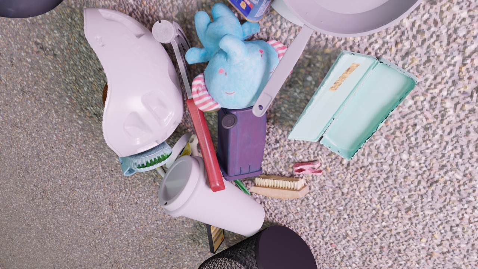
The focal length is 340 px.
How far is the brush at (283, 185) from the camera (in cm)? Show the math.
Opposite edges: (252, 186), (308, 192)
Real span across the view ≈ 11.9 cm
Span in the image = sqrt((308 - 252)^2 + (192 - 186)^2) = 56 px
Depth = focal length * real span / span in the image = 340 * 11.9 / 56 = 72.2 cm
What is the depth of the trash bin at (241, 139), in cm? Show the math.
Opposite edges: (243, 108), (241, 179)
Real span across the view ≈ 13.6 cm
Span in the image = sqrt((243 - 241)^2 + (179 - 108)^2) = 71 px
Depth = focal length * real span / span in the image = 340 * 13.6 / 71 = 65.1 cm
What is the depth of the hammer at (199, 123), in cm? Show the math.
Opposite edges: (161, 20), (224, 188)
Real span across the view ≈ 33.1 cm
Span in the image = sqrt((224 - 161)^2 + (188 - 20)^2) = 179 px
Depth = focal length * real span / span in the image = 340 * 33.1 / 179 = 62.9 cm
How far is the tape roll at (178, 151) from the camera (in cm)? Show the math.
Opposite edges: (189, 133), (165, 165)
Real span across the view ≈ 9.2 cm
Span in the image = sqrt((189 - 165)^2 + (165 - 133)^2) = 40 px
Depth = focal length * real span / span in the image = 340 * 9.2 / 40 = 78.2 cm
